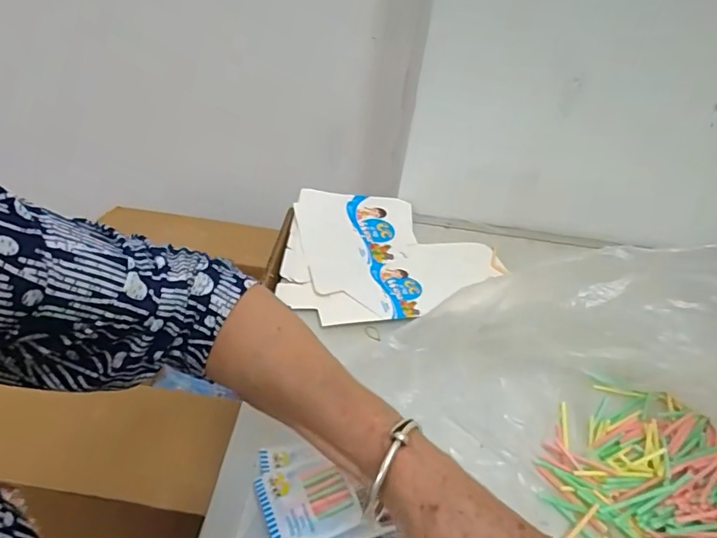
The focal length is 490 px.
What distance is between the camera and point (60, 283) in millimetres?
238

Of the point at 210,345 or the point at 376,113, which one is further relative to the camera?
the point at 376,113

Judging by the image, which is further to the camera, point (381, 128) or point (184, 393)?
point (381, 128)

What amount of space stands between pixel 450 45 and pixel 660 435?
544 millimetres

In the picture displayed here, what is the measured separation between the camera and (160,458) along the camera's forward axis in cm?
52.3

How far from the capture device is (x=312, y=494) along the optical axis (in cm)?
35.7

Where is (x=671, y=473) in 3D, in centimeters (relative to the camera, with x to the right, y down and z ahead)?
(26.1, 17.0, 41.1)

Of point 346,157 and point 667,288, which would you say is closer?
point 667,288

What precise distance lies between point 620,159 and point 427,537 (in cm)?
70.6

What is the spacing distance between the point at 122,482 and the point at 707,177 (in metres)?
0.87

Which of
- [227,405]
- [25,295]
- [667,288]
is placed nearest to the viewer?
[25,295]

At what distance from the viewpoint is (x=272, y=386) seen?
0.28m

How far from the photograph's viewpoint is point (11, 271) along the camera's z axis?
0.22 m

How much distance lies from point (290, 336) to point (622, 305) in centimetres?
31.8

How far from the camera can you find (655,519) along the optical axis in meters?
0.38

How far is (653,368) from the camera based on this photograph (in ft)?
1.48

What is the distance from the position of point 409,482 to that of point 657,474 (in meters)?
0.31

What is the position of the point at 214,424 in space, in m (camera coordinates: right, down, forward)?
(-0.161, 0.174, 0.552)

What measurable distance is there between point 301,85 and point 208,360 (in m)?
0.70

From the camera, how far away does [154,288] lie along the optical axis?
288 mm

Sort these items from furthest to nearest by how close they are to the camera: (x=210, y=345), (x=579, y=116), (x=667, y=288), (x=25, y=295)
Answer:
1. (x=579, y=116)
2. (x=667, y=288)
3. (x=210, y=345)
4. (x=25, y=295)

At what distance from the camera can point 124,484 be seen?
50.1 cm

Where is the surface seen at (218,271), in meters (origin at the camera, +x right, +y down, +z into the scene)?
(-0.090, 0.002, 0.319)
